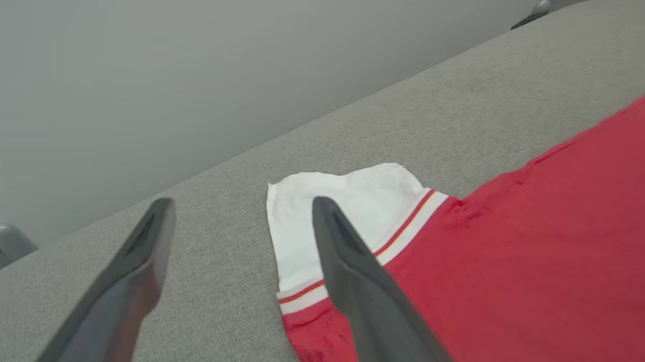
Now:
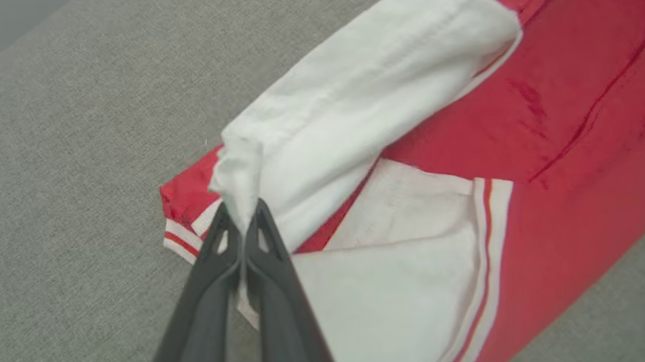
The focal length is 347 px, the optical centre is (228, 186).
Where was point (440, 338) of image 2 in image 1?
out of view
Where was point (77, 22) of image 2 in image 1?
[238, 186]
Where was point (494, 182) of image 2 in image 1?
out of view
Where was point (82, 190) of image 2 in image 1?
[231, 340]
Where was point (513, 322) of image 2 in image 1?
out of view
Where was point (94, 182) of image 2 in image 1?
[243, 335]
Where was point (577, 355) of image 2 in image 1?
out of view
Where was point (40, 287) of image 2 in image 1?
out of view
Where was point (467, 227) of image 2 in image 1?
out of view
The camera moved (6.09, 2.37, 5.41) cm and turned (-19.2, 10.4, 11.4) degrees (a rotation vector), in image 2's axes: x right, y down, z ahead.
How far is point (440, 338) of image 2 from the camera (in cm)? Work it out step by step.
Same point in image 1: out of view, so can't triangulate
Depth by eye ≈ 14.2 cm
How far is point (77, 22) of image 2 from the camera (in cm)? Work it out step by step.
Same point in image 1: (238, 186)
Lens distortion: small
Corrected for the turn = (238, 186) rotated by (19.2, -10.4, -11.4) degrees = (161, 69)
Disparity in x = 161 − 77 = 84 px
Pixels from centre = 161 − 228 = -67 px
Depth = (focal length × move right − pixels from centre × move ahead) ÷ disparity = (347 × 6.09 − (-67) × 5.41) ÷ 84 = (2113.23 − (-362.47)) ÷ 84 = 2475.7 ÷ 84 = 29.5 cm
